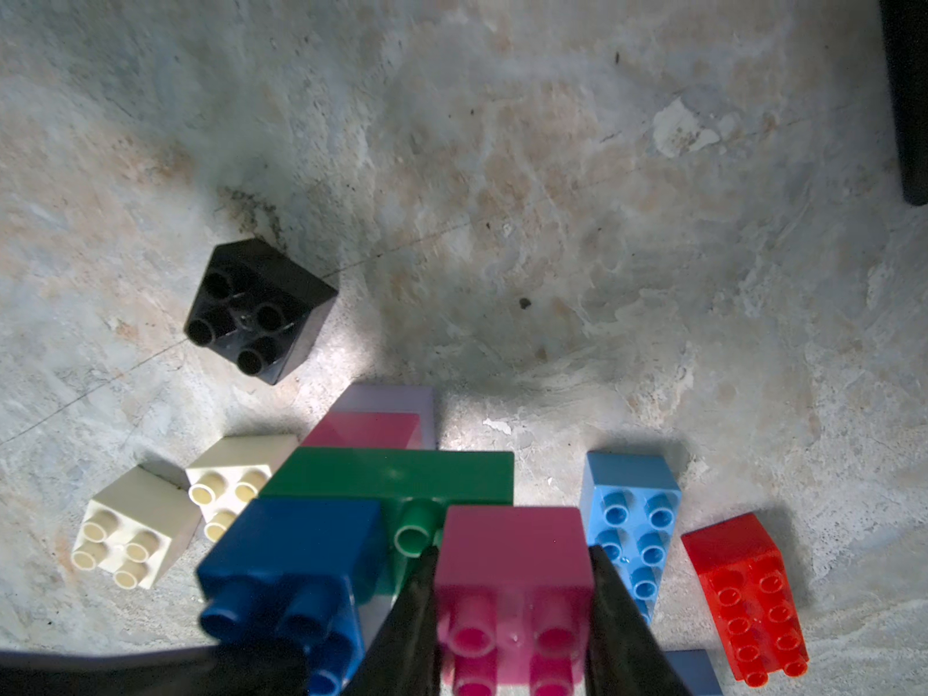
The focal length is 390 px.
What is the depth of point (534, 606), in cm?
7.4
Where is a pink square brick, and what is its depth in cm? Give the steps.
Position in the image: (514, 576)
Endpoints: (437, 600), (590, 600)
Size in pixels = 590 - 437 = 153 px
Actual size: about 2.9 cm
Depth = focal length * actual size / size in pixels = 390 * 2.9 / 153 = 7.4 cm
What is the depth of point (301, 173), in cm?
12.3
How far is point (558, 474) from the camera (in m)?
0.159
